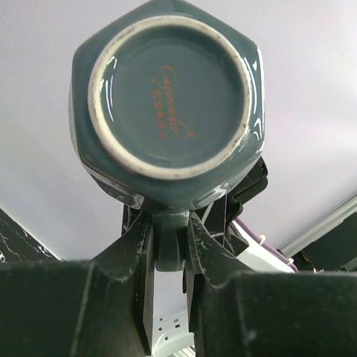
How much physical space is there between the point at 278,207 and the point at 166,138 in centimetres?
74.7

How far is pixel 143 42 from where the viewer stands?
91 mm

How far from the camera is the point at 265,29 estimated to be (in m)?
0.639

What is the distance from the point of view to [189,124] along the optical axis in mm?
95

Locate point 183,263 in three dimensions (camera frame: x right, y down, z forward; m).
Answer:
(0.002, 0.037, 0.128)

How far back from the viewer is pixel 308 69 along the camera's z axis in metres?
0.672

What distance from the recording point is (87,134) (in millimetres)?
90

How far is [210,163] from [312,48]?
0.699m

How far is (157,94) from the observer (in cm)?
9.5

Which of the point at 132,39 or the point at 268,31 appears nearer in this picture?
the point at 132,39

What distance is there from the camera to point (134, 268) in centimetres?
7.5

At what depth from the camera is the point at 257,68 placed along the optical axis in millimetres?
94

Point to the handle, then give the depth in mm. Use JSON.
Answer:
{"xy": [168, 243], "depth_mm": 124}

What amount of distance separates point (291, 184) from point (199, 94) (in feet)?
2.398

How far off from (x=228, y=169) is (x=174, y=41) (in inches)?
1.77

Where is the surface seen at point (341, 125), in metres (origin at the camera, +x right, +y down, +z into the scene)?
(0.407, -0.133, 0.723)

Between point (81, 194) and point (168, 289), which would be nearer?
point (81, 194)

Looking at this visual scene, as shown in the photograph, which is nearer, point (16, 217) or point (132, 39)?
point (132, 39)
